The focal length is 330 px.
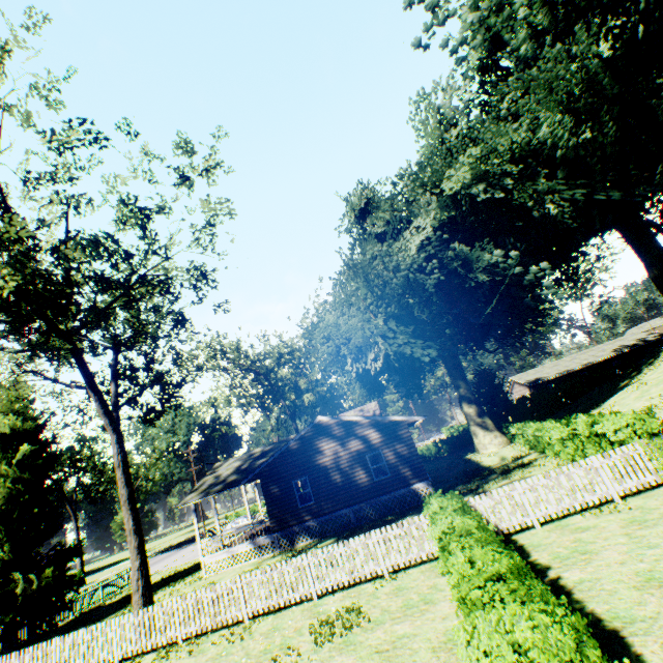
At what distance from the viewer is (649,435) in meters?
11.5

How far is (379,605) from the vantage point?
358 inches

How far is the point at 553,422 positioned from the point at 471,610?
56.5 feet

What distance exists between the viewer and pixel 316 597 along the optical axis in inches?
432

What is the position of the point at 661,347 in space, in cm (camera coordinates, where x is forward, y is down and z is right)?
(2511, 122, 2499)

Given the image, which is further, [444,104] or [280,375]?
[280,375]

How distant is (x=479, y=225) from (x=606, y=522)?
18.2m

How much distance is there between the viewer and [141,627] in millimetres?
11758

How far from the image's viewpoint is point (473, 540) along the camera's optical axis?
681 cm

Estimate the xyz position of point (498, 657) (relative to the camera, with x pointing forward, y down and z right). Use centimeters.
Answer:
(327, 321, 165)

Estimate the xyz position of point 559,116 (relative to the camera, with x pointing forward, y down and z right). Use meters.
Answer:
(19.33, -12.53, 13.32)

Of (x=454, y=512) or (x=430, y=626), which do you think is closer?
(x=430, y=626)

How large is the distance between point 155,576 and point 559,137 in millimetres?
43776

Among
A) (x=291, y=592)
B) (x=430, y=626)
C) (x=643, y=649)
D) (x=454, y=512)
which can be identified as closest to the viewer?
(x=643, y=649)

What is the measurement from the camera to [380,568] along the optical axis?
35.7ft

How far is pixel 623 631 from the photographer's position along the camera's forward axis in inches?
211

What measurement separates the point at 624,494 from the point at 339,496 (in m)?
14.1

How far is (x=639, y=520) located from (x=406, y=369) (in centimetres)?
2318

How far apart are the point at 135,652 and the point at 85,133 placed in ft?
63.2

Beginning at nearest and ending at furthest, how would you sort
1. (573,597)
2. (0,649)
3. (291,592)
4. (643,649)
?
(643,649)
(573,597)
(291,592)
(0,649)

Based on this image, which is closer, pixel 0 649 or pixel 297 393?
pixel 0 649

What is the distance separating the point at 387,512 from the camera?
1970 centimetres

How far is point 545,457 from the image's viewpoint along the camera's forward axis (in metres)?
19.8
